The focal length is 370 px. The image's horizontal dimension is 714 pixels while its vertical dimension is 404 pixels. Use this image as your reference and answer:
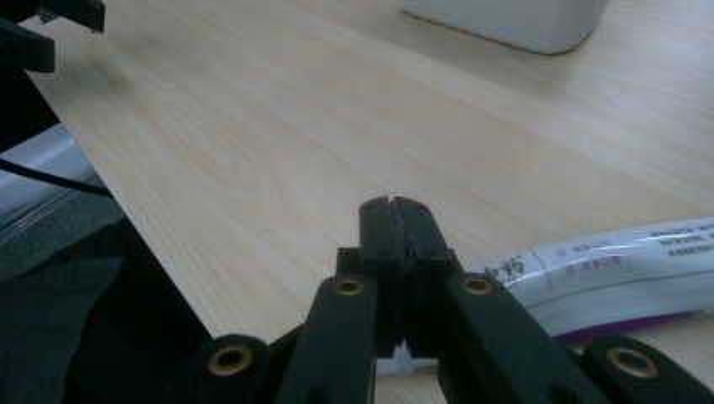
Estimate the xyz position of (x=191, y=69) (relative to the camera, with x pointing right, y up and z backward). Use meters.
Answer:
(-0.133, 0.108, -0.293)

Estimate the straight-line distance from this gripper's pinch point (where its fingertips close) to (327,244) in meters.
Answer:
0.073

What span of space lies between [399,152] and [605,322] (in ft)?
0.408

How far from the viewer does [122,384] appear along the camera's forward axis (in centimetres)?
25.0

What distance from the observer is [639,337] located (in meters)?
0.137

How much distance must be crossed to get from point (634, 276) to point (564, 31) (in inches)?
6.56

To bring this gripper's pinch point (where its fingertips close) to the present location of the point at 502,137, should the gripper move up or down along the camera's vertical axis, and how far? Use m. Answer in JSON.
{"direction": "up", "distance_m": 0.045}

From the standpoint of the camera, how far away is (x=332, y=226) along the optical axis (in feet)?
0.612

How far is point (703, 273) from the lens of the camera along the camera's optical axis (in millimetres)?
123

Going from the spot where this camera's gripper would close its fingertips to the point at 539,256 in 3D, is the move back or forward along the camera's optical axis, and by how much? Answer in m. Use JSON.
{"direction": "forward", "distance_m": 0.019}

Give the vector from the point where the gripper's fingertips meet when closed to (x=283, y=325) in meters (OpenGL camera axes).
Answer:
(-0.041, -0.046, -0.049)

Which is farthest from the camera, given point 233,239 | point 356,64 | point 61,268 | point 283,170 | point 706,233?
point 61,268

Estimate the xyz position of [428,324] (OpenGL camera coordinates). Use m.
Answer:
(0.016, -0.026, -0.079)

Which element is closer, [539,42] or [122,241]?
[539,42]

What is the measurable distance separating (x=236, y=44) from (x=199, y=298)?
0.222m

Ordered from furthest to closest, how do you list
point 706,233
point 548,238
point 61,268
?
point 61,268, point 548,238, point 706,233

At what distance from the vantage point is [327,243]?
0.595 ft

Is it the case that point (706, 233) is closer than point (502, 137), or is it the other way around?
point (706, 233)

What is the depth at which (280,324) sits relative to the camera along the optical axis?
6.36 inches

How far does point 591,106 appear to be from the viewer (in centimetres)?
20.7

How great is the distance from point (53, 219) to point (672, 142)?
1524mm

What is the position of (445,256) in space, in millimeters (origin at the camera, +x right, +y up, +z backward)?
(20, -12, -79)

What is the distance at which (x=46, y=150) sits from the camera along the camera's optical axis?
3.614 feet

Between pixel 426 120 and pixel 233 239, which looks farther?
pixel 426 120

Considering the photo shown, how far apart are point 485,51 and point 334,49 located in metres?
0.110

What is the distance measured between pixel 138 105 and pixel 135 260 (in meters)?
0.133

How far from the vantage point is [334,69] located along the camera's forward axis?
0.262 metres
